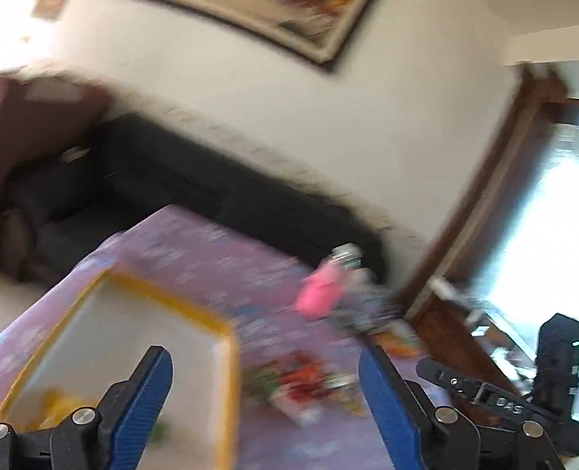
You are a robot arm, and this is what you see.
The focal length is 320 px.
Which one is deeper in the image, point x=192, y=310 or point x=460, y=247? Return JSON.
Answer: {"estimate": "point x=460, y=247"}
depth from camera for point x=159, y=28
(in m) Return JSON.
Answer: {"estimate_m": 1.61}
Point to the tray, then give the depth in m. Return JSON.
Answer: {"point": [231, 341], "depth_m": 0.48}
